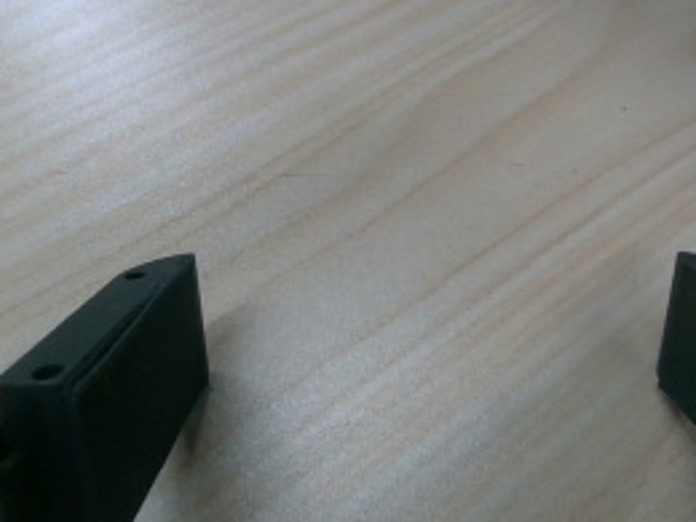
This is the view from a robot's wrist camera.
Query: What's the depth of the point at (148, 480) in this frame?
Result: around 75 mm
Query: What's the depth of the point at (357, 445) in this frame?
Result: around 97 mm
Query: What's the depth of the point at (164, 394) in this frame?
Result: around 79 mm
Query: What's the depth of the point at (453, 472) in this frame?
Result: around 94 mm
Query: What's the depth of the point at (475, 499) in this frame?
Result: around 92 mm
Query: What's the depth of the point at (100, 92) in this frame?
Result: around 137 mm
